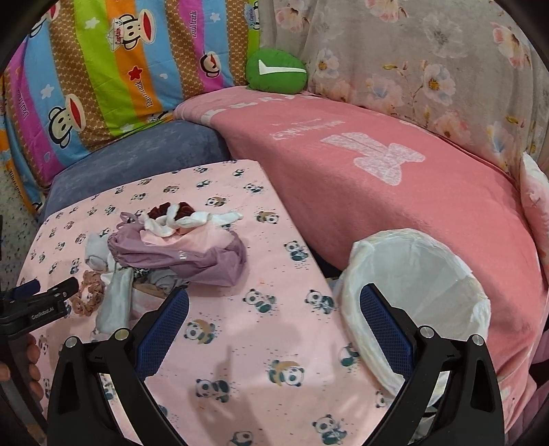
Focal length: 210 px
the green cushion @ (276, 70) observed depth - 35.6 in
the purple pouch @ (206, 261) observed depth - 8.0 in
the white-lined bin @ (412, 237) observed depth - 11.2 in
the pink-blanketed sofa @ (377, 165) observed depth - 15.1 in
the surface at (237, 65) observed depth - 34.8 in
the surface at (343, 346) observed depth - 7.5 in
